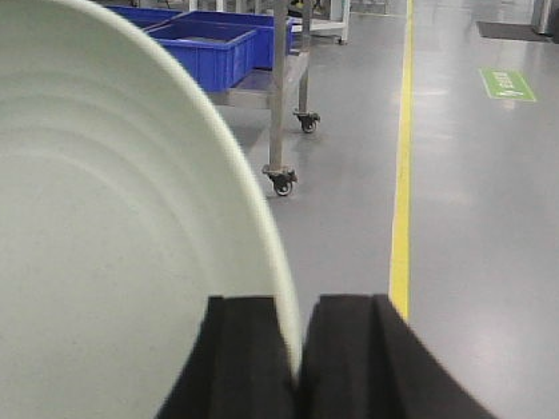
> At what distance from the camera does the green plate at 47,250 appear, in centimetres? Round it.
17
> So how far away from us is the point at 376,386 in this picture, in centimetres? Round it.
9
> How far from the camera would you say the point at 460,266 is, in centimetres? Round it.
206
> Which of the point at 448,234 and the point at 243,366 is at the front, depth-wise?
point at 243,366
> What is the distance between the camera and the point at 226,288, in centimetres? Round it.
14
> Range to the point at 363,192, in centimetres? Round it.
251
